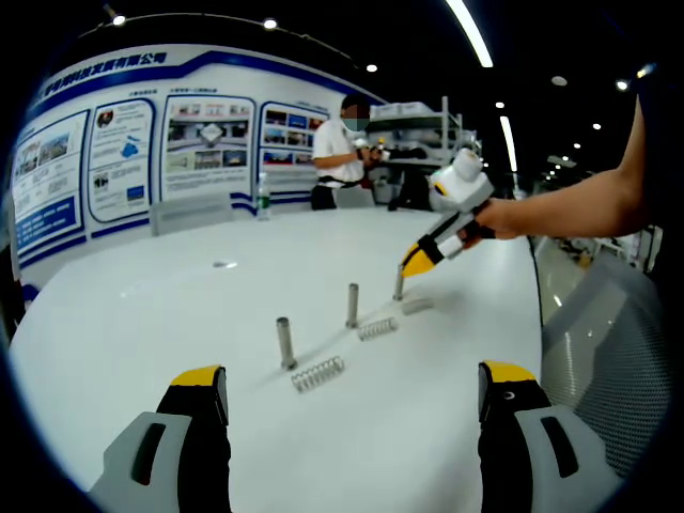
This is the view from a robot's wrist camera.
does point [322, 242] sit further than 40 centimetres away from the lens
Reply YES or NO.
YES.
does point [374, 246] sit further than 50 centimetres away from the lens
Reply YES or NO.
YES.
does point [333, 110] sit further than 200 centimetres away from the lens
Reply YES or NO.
YES.
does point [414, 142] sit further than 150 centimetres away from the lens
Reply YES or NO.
YES.
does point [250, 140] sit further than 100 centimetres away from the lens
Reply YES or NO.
YES.
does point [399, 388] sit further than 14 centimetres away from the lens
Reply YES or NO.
YES.
